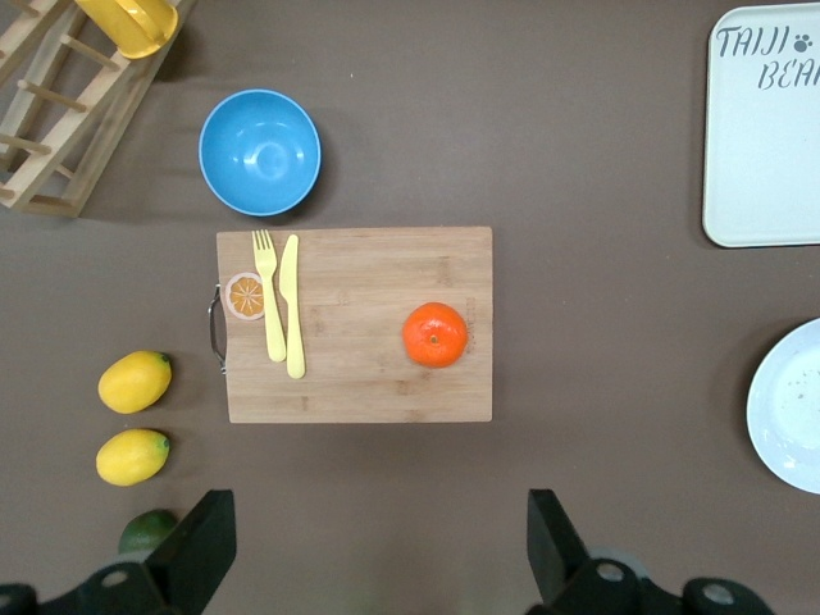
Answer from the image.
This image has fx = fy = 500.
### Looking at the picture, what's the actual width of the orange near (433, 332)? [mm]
Best guess: 71 mm.

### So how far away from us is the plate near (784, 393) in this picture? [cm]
Close to 60.5 cm.

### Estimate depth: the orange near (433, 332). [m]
The depth is 0.542 m.

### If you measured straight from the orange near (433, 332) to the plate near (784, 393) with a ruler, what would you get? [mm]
I get 446 mm.

